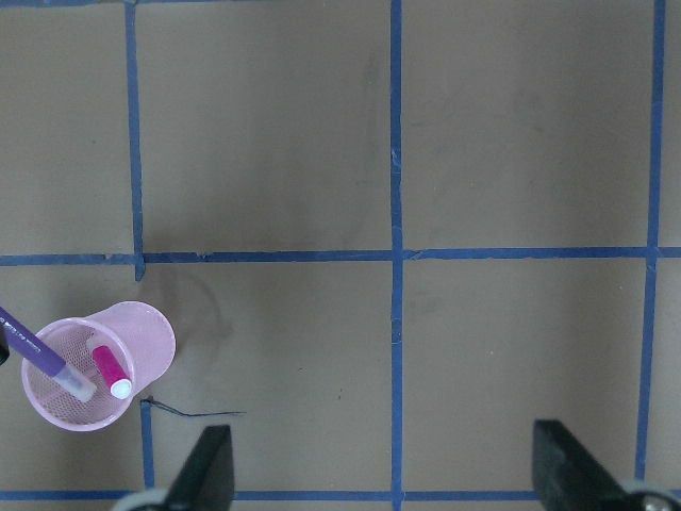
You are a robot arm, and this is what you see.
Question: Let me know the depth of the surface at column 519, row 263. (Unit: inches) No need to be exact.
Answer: 18 inches

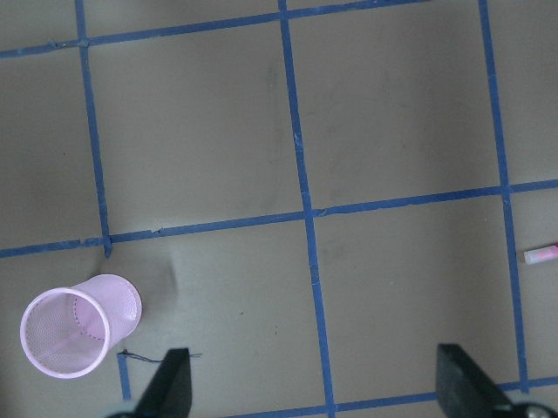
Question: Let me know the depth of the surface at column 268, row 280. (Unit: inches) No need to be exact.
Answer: 19 inches

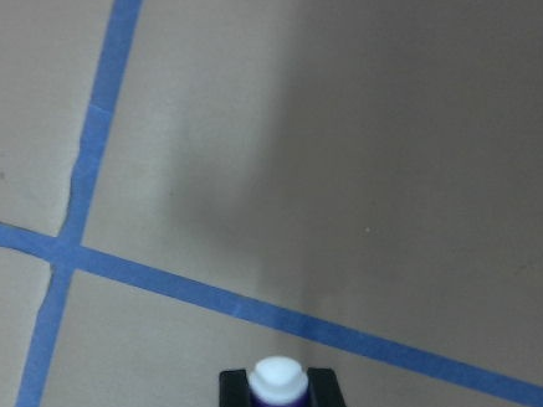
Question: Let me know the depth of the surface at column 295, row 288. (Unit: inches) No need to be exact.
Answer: 9 inches

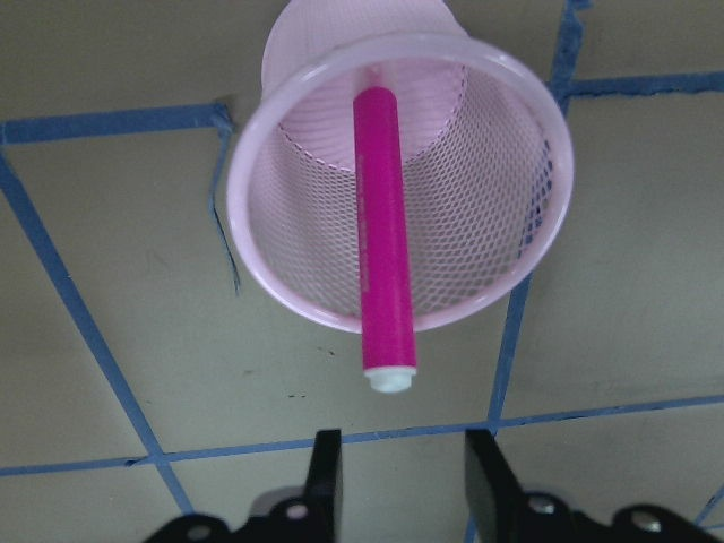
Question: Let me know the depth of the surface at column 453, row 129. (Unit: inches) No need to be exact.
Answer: 8 inches

